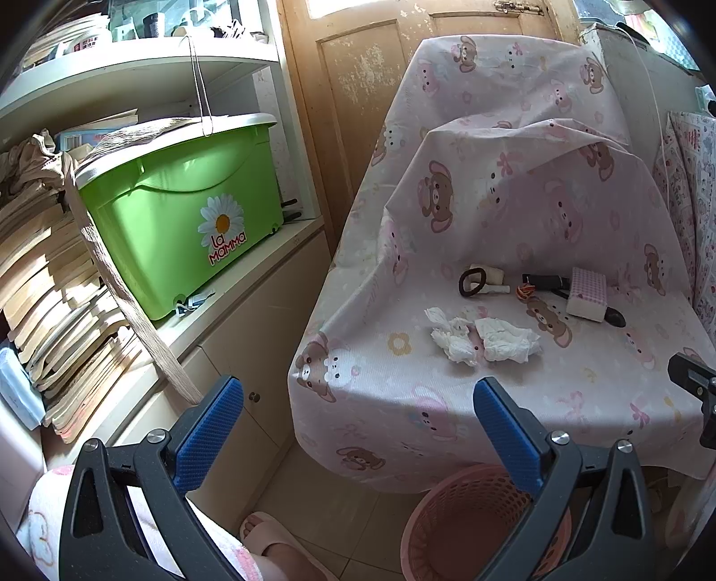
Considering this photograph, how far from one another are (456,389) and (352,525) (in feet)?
1.509

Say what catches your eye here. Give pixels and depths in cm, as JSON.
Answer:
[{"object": "pink plastic basket", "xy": [466, 523], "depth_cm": 37.3}, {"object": "green bin", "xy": [179, 215], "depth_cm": 34.6}]

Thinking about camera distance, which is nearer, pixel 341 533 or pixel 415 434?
pixel 415 434

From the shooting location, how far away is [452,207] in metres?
0.337

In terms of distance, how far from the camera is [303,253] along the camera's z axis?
23.69 inches

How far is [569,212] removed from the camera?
0.823 feet

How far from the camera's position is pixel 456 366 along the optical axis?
0.783ft

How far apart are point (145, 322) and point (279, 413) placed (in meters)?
0.364

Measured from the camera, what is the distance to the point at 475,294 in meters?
0.321

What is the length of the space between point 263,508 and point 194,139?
2.457 ft

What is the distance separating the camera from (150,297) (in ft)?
1.084

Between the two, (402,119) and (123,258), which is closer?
(123,258)

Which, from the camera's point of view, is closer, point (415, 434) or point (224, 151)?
point (415, 434)

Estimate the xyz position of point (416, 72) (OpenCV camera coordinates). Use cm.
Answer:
(11.2, -41.9, 37.2)

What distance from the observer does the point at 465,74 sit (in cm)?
35.7

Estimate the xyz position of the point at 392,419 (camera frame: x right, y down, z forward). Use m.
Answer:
(0.032, 0.108, 0.227)

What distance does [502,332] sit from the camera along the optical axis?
0.818 feet

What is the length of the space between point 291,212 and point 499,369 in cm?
57.6
